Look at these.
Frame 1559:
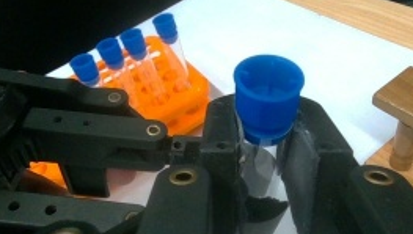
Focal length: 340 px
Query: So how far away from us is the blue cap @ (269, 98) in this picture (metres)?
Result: approx. 0.065 metres
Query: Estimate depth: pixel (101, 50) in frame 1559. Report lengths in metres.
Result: approx. 0.244 metres
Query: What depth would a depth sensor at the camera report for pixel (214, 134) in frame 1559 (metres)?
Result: approx. 0.079 metres
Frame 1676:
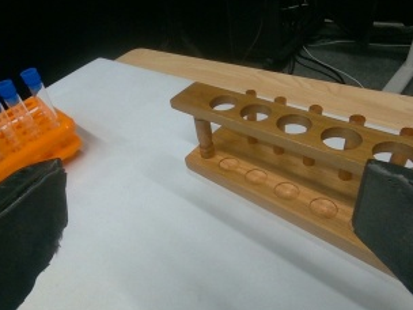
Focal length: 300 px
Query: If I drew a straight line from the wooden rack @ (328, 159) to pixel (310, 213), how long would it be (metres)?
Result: approx. 0.066 metres
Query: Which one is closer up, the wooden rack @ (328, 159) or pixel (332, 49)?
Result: the wooden rack @ (328, 159)
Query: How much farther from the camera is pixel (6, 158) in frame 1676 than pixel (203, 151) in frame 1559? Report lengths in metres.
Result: 0.218 metres
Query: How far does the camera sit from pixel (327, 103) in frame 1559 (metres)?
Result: approx. 0.310 metres
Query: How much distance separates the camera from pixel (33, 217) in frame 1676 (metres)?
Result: approx. 0.066 metres
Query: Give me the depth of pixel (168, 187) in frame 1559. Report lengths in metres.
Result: approx. 0.065 metres
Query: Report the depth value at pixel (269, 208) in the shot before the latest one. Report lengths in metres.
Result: approx. 0.086 metres
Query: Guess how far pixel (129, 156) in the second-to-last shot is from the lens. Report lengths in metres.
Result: approx. 0.130 metres
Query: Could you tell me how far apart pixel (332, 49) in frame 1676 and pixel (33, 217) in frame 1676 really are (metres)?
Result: approx. 1.988 metres
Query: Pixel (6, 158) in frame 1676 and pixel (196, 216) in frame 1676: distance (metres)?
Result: approx. 0.210 metres
